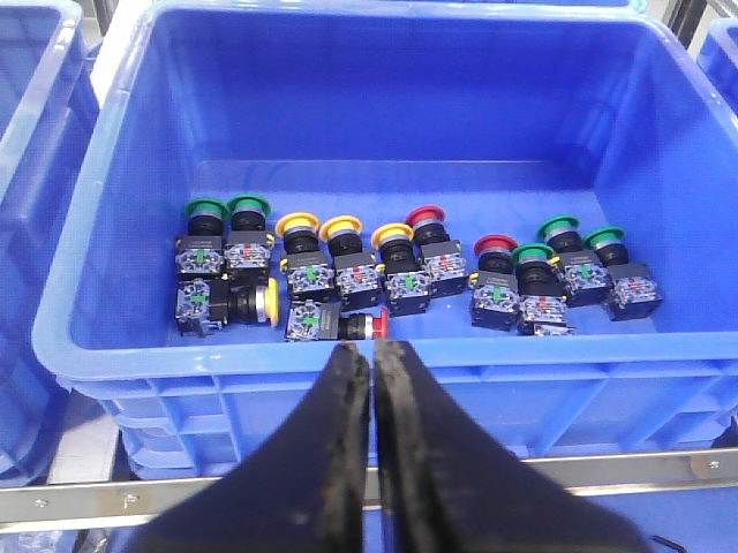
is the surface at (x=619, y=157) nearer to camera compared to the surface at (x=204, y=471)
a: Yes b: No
b
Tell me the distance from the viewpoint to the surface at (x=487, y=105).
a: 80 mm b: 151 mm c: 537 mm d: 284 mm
c
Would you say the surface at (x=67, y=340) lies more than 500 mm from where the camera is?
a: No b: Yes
a
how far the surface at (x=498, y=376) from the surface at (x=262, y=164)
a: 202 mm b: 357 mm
b
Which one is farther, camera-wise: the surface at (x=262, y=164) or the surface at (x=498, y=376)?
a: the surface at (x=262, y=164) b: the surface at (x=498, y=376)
a
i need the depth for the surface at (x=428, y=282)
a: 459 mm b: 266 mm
a
